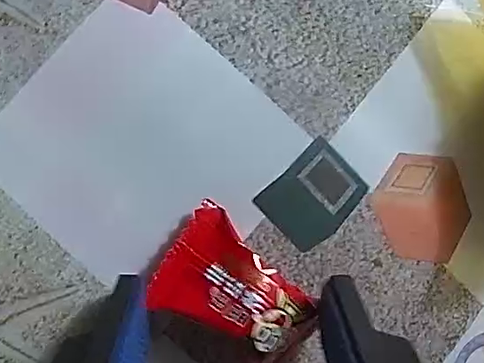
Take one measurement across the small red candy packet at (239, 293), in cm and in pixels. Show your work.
Actual size: about 3.7 cm
Opposite edges: (170, 248), (299, 333)
Size in the image = sqrt((299 - 170)^2 + (333 - 248)^2) = 154 px
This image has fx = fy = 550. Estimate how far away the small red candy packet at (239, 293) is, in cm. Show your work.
Depth = focal length * actual size / size in the image = 550 * 3.7 / 154 = 13.2 cm
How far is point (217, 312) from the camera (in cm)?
12.0
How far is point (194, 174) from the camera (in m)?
0.131
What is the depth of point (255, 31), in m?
0.136
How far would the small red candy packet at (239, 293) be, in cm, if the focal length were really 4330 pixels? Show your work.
Depth = focal length * actual size / size in the image = 4330 * 3.7 / 154 = 104.0 cm
